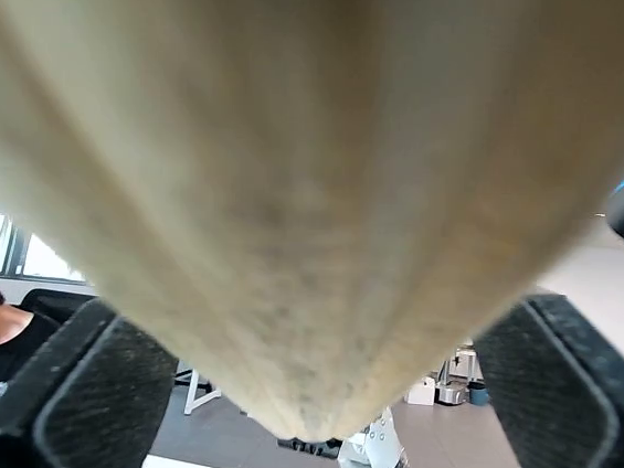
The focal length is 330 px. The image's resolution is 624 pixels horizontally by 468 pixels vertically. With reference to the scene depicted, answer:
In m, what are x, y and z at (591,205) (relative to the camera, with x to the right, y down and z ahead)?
(0.047, -0.005, 0.056)

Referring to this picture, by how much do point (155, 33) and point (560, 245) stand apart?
0.073 m

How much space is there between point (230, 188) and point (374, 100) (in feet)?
0.082

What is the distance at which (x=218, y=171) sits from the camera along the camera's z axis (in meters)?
0.052

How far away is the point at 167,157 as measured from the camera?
0.053 meters

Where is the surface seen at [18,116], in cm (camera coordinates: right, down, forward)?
(-5.5, -2.2, 6.5)

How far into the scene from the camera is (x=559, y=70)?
53mm

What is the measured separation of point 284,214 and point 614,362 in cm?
5.4

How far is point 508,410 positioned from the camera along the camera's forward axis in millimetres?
60

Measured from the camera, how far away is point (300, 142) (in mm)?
51

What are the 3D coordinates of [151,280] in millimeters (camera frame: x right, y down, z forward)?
(-25, 7, 52)

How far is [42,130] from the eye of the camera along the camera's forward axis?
6.2cm

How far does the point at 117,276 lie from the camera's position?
5.3 centimetres

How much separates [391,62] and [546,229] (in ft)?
0.116

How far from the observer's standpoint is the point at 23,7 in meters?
0.065

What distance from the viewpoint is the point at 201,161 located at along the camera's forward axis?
0.052 metres

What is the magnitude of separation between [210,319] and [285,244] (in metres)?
0.018
